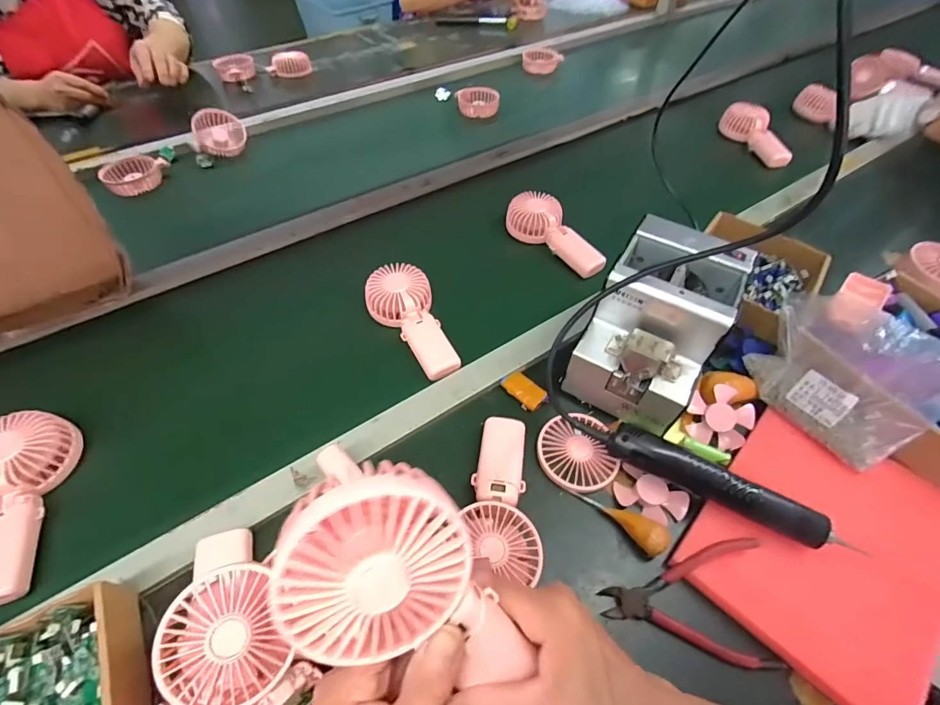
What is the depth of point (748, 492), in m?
0.41
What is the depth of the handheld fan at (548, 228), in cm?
69.2
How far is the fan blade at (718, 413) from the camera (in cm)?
49.8
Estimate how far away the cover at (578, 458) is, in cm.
48.0
